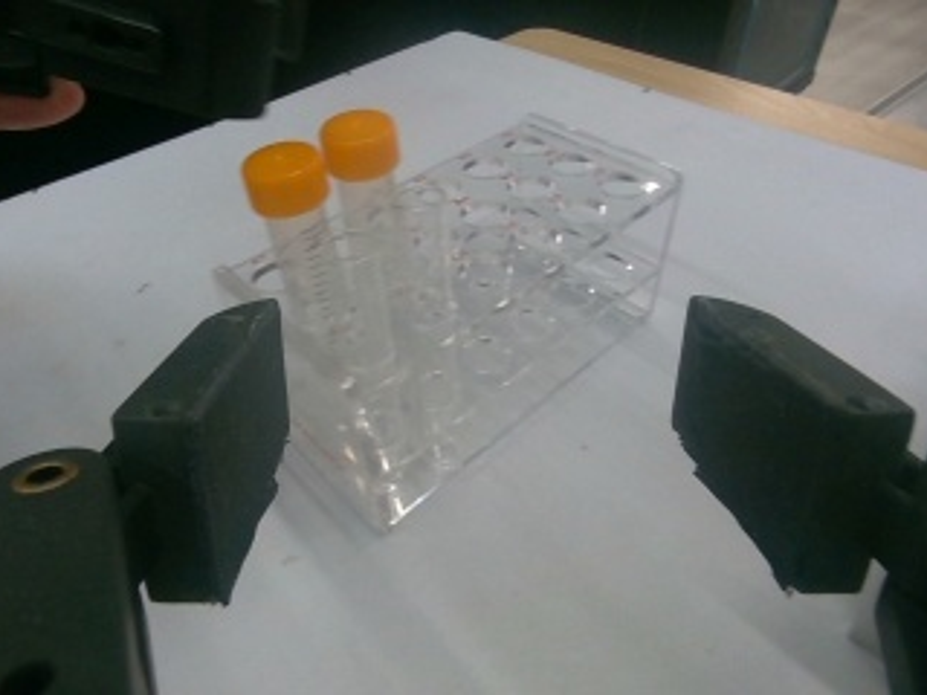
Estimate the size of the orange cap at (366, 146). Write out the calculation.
Actual size ~ 2.0 cm
Endpoints: (323, 146), (398, 146)
Size in pixels = 398 - 323 = 75 px
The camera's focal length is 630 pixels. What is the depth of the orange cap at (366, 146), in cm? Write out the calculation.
Distance from the camera = focal length * actual size / size in pixels = 630 * 2.0 / 75 = 16.8 cm
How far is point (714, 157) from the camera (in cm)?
38.0
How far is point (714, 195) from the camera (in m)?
0.351
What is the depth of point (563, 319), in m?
0.276
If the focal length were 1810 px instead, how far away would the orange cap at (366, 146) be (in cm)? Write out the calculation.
Distance from the camera = focal length * actual size / size in pixels = 1810 * 2.0 / 75 = 48.3 cm
